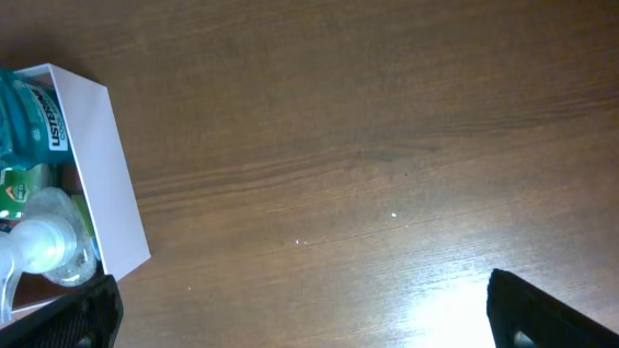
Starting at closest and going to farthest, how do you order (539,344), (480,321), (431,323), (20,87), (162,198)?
(539,344), (480,321), (20,87), (162,198), (431,323)

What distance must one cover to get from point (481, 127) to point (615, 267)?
217 mm

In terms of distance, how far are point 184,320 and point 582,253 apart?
1.460ft

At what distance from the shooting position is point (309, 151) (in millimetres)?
384

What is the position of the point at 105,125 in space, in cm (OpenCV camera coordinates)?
(-20.6, -4.9, 34.5)

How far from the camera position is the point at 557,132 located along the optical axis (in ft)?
1.321

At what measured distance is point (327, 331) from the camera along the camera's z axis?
39.4 centimetres

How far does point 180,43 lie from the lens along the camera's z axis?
1.214ft

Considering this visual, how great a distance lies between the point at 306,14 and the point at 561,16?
11.05 inches

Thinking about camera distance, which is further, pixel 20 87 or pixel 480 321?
pixel 20 87

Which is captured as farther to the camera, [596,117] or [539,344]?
[596,117]

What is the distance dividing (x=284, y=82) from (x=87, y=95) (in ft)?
0.636

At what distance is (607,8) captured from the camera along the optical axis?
0.401 meters

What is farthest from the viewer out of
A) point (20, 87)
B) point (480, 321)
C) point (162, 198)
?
point (162, 198)

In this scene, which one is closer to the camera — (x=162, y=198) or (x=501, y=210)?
(x=162, y=198)

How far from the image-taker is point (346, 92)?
0.384 metres

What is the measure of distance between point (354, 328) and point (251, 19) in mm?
355

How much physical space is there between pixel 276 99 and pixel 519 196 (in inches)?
11.32

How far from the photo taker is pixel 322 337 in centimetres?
39.4

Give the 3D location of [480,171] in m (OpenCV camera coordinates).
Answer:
(0.186, -0.003, 0.398)

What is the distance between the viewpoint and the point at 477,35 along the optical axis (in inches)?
15.45

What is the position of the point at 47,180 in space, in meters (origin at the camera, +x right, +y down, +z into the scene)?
(-0.236, 0.006, 0.305)

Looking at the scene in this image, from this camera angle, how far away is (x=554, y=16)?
1.304 ft
